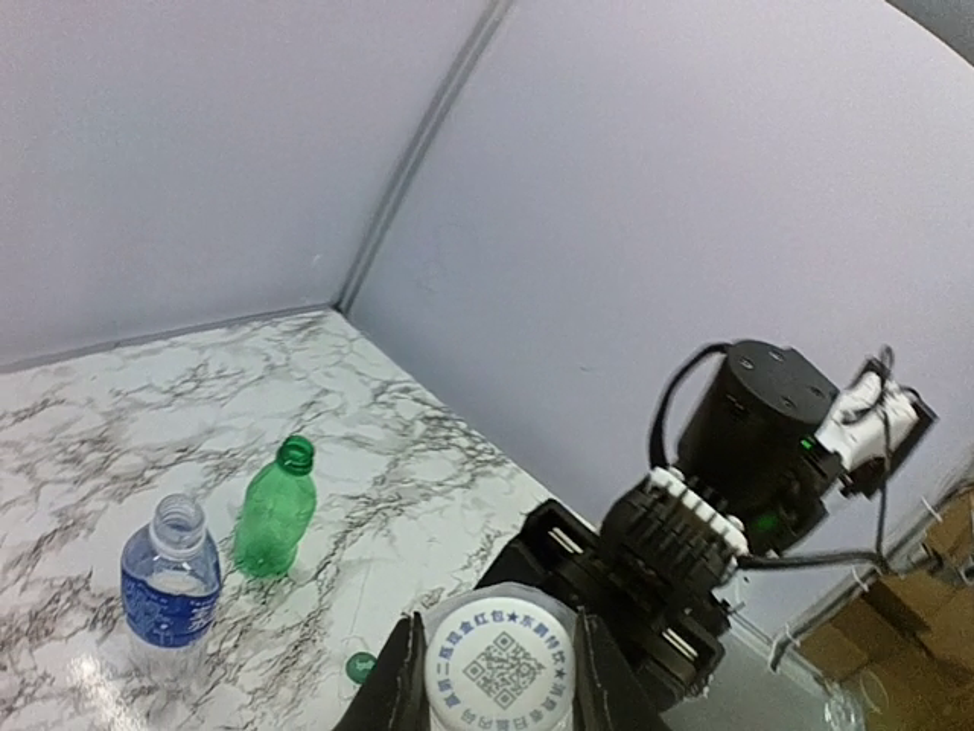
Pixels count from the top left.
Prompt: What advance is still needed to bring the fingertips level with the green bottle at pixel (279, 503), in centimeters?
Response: 24.0 cm

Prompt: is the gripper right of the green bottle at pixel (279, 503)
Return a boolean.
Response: true

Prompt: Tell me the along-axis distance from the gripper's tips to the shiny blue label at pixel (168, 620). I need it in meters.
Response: 0.088 m

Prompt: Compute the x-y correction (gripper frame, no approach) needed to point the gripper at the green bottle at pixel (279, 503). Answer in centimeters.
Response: left by 17.6 cm and down by 16.5 cm

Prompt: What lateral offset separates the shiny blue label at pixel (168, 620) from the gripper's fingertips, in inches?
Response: left by 7.4 in

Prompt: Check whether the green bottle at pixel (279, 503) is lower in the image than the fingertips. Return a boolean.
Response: false

